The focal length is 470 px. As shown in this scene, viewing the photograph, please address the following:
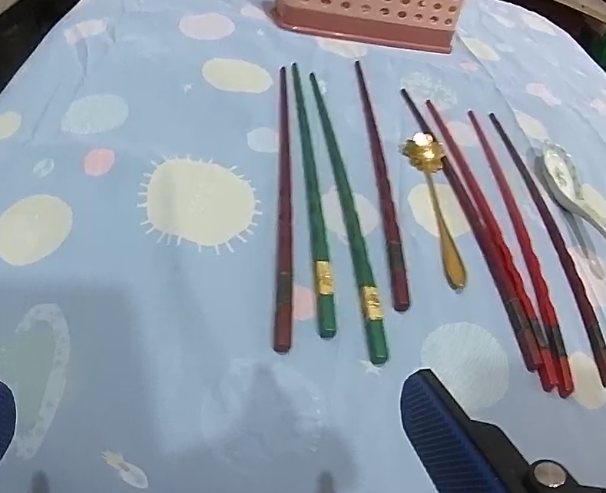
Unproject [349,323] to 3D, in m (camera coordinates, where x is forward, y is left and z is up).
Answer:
(0.219, -0.023, -0.036)

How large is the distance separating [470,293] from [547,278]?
63 mm

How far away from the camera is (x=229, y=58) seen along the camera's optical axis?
1.153 ft

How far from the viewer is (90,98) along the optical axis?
29.4cm

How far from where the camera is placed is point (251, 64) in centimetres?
35.1

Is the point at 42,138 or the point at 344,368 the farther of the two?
the point at 42,138

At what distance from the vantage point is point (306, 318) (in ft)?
0.711

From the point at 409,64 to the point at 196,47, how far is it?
188mm

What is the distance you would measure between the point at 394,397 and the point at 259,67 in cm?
26.5

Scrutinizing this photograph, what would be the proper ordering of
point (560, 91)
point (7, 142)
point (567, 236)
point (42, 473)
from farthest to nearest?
point (560, 91) → point (567, 236) → point (7, 142) → point (42, 473)

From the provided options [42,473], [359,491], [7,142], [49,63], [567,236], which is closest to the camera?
[42,473]

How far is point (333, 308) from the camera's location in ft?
0.723

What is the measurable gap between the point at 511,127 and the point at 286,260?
250 mm

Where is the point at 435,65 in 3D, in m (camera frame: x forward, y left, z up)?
(0.406, -0.129, 0.164)

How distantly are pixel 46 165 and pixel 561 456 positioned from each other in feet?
1.061

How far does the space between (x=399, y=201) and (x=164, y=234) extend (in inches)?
5.44

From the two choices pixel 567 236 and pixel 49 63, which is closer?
pixel 567 236

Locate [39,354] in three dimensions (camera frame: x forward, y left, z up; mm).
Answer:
(176, 111, -48)

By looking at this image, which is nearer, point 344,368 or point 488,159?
point 344,368

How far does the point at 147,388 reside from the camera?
0.179m

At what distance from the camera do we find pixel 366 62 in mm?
384

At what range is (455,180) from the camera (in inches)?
11.79

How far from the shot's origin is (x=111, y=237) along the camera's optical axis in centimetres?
22.3
